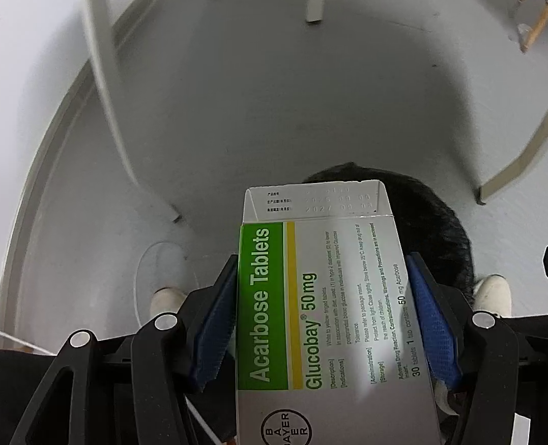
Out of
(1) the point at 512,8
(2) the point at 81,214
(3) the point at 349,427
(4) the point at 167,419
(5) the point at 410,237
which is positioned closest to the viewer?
(4) the point at 167,419

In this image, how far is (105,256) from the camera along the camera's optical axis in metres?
0.611

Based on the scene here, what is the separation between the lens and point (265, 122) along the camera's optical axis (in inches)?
26.62

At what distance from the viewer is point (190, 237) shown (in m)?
0.612

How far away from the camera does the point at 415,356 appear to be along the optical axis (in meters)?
0.084

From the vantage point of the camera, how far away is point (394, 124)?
0.659 metres

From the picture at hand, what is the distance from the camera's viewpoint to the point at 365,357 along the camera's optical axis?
0.285ft

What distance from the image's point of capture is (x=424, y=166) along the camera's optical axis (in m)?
0.626

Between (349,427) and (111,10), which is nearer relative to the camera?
(349,427)

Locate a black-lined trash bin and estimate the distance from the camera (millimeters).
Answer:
[433,229], 351 millimeters

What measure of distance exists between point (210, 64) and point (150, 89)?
0.174 m

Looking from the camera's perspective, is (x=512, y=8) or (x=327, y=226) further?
(x=512, y=8)

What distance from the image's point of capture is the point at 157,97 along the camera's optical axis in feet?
2.354

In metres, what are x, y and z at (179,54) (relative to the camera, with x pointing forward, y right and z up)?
(0.759, -0.282, 0.456)

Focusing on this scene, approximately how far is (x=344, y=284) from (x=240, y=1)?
40.41 inches

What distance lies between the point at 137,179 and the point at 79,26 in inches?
23.03

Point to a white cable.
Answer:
[135,287]

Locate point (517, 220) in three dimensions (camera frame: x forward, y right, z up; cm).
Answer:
(57.5, 56.7, -1.2)

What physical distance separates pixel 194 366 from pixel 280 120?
66.1cm
